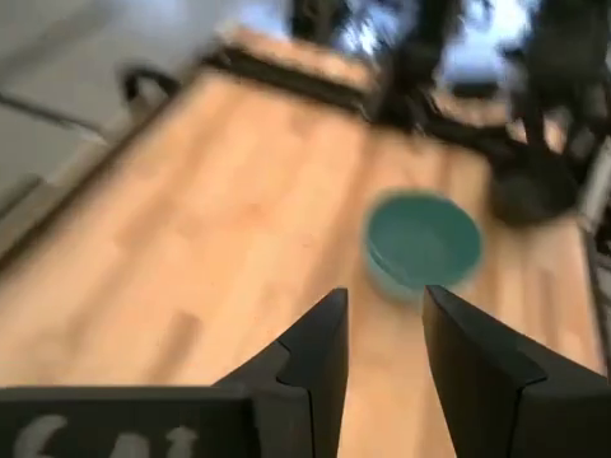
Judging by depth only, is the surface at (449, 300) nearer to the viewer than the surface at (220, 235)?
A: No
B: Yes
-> B
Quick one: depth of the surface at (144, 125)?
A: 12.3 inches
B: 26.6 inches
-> B
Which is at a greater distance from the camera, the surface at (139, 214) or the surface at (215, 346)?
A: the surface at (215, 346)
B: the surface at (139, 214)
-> B
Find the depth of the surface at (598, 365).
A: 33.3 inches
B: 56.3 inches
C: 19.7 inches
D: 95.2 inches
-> C
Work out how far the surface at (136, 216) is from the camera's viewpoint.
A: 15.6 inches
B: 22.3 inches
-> B
